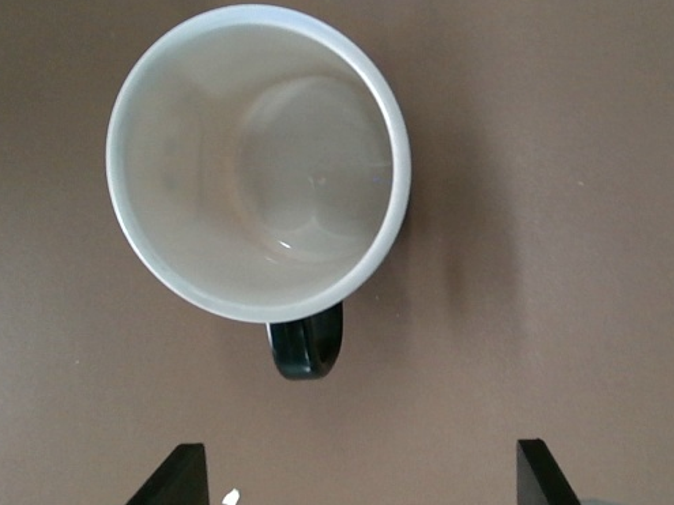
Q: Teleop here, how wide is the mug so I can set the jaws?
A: Around 97 mm across.
